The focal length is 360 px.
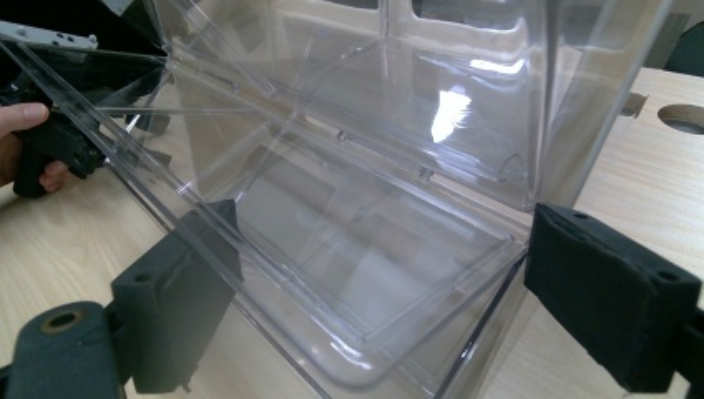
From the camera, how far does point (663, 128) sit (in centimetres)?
32.7

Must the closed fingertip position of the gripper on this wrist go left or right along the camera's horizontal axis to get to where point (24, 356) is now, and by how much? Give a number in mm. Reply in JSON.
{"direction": "left", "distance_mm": 57}

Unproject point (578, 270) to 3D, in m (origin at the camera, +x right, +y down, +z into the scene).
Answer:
(0.050, 0.016, 0.079)

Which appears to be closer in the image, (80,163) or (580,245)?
(580,245)

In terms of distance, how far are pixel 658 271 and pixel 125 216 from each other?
0.372 meters

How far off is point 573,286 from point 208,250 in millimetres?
82

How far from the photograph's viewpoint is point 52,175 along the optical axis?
34.5 centimetres

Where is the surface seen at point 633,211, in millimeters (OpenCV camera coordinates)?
(208, 9, 265)

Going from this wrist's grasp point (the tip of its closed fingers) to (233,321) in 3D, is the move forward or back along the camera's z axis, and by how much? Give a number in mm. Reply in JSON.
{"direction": "forward", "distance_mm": 128}

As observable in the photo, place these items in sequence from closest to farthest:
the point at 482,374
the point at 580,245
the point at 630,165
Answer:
the point at 580,245 < the point at 482,374 < the point at 630,165

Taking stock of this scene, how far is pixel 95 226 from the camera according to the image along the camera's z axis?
1.063 ft

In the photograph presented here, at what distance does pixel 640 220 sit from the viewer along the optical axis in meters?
0.259

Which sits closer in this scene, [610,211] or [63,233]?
[610,211]

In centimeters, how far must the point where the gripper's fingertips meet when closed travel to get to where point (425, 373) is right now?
14.5

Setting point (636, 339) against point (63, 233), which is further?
point (63, 233)

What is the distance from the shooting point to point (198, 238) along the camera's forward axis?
0.079 meters

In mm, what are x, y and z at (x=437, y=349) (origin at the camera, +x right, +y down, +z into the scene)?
(52, 92, 219)

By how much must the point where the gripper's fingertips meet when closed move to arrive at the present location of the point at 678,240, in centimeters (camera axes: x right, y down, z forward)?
(21.4, 2.1, 13.2)

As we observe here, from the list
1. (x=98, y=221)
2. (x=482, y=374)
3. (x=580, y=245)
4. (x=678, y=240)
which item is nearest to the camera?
(x=580, y=245)

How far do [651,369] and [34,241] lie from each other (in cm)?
42.3

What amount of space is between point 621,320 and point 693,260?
9.28 inches

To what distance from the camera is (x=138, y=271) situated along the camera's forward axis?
6.8 centimetres

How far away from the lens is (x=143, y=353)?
67 millimetres

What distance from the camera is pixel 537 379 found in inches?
7.66

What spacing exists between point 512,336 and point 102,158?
0.355 m

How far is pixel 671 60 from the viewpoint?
0.893 metres
